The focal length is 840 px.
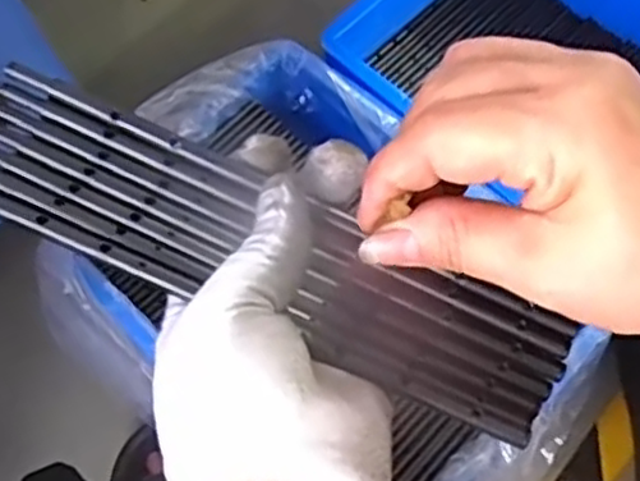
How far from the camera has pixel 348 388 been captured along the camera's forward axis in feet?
0.90

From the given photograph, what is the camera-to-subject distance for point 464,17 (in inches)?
37.83

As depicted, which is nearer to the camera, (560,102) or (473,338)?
(560,102)

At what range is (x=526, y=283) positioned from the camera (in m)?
0.25

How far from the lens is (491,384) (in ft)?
0.97

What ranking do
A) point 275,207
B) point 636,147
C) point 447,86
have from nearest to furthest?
point 636,147 → point 447,86 → point 275,207

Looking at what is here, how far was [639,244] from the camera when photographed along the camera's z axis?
8.91 inches

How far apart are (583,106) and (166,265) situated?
0.15 metres

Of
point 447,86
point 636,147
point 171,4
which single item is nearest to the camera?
point 636,147

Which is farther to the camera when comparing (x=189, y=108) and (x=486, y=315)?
(x=189, y=108)

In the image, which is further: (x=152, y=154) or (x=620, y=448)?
(x=620, y=448)

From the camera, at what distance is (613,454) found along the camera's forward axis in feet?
2.50

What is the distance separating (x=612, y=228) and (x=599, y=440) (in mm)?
602

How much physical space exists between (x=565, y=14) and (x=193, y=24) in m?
0.44

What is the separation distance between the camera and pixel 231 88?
2.582 ft

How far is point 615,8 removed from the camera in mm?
915

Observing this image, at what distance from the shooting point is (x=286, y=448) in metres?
0.23

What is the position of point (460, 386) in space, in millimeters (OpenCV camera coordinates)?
(49, 51, 292)

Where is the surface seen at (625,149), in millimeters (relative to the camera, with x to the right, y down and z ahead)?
(82, -25, 224)

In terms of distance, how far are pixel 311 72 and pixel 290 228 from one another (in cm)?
54.9

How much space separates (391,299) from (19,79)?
15.7 centimetres

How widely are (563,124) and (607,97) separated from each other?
16mm

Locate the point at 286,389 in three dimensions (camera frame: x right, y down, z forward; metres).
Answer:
(-0.010, 0.043, 0.239)
